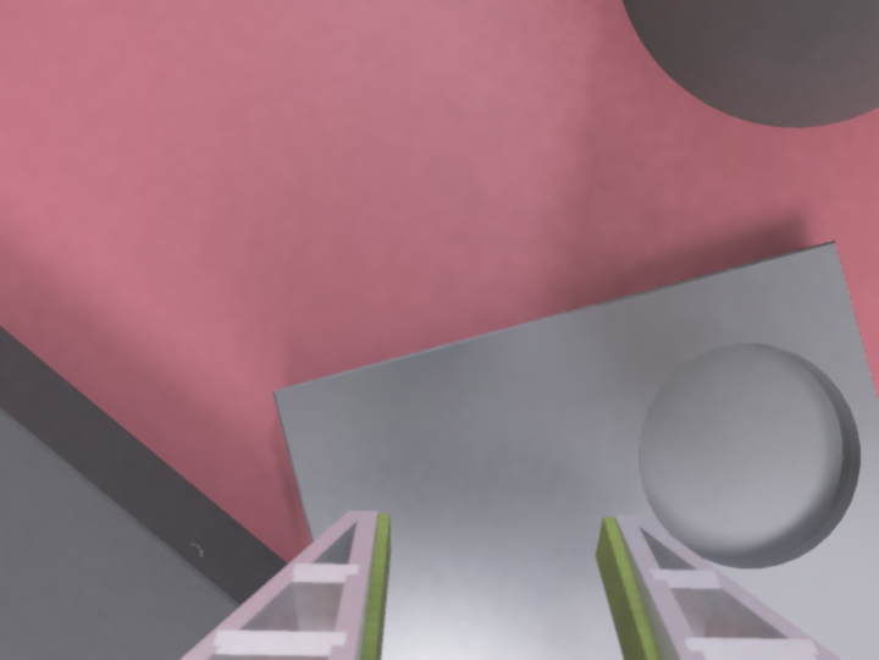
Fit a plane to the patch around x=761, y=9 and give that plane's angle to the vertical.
approximately 1°
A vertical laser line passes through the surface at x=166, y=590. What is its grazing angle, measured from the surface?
approximately 90°
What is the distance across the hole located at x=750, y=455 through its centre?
approximately 4.3 cm
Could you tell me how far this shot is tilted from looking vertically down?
approximately 2°
